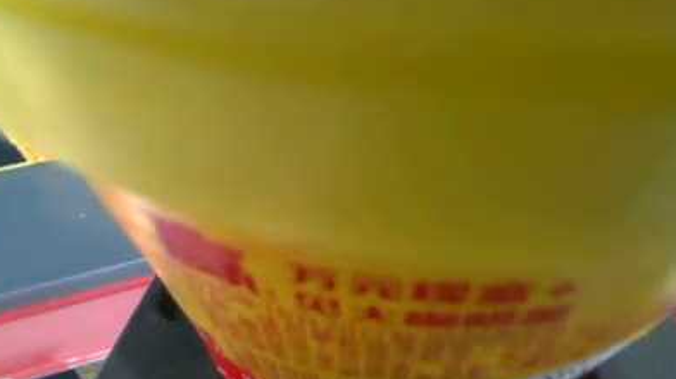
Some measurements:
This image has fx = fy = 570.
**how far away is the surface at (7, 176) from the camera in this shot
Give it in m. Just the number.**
0.363

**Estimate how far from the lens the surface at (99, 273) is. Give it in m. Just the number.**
0.306

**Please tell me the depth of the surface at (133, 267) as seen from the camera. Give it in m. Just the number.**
0.309

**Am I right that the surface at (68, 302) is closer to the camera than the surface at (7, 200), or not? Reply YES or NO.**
YES

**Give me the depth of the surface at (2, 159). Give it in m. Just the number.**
0.358

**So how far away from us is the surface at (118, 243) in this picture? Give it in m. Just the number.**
0.321

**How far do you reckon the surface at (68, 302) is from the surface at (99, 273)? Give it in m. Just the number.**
0.021

